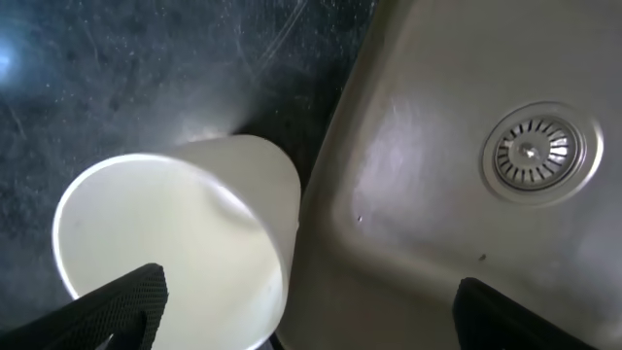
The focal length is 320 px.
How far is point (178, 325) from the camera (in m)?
0.112
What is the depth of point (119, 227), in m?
0.104
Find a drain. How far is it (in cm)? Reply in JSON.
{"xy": [536, 152], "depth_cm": 34.1}
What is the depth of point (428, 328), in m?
0.345
